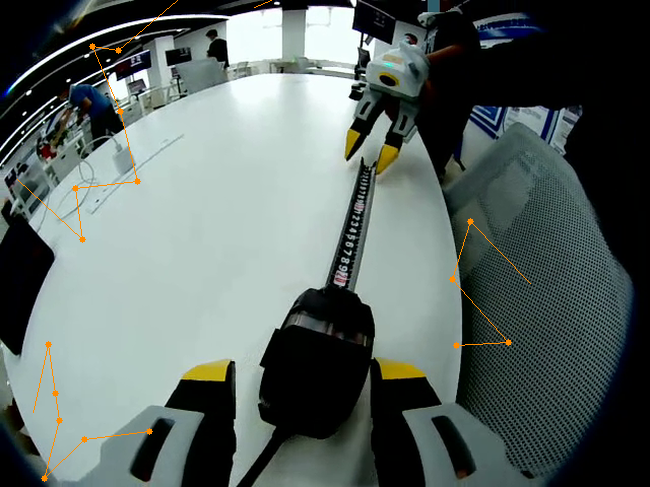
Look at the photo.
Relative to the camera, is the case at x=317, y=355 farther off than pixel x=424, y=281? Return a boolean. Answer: False
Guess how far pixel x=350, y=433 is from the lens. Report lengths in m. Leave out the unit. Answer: 0.120
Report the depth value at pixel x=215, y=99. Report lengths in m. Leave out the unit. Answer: 0.693
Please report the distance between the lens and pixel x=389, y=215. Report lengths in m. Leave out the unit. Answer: 0.258
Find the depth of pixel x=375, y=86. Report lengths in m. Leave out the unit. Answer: 0.235
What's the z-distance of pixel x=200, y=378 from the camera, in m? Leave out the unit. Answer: 0.077
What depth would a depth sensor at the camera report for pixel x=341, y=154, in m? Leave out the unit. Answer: 0.346
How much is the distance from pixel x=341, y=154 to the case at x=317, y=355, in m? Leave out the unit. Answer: 0.349
